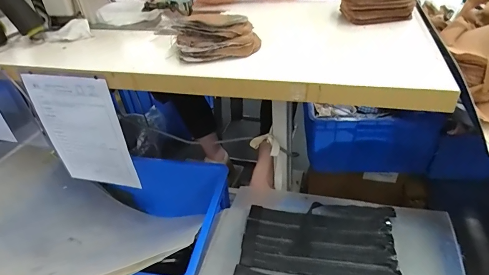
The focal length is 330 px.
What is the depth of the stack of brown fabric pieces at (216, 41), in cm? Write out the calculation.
Edge pixels: (174, 44), (256, 33)
Physical span ≈ 15.9 cm
Span in the image = √((256 − 174)² + (44 − 33)²) = 83 px
Distance = focal length × physical span / span in the image = 330 × 15.9 / 83 = 63.2 cm
